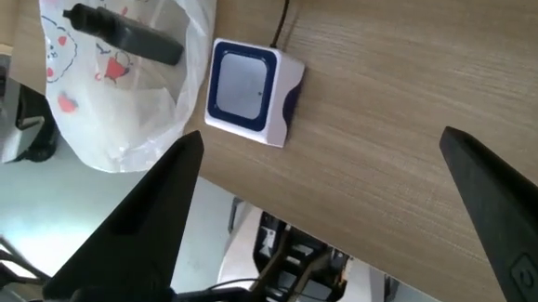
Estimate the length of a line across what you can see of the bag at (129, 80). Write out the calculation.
Real span: about 19.6 cm
Edge pixels: (46, 80), (202, 80)
Span in the image = 202 - 46 = 156 px
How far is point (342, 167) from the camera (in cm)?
34.1
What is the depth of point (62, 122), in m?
0.402
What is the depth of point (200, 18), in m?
0.394
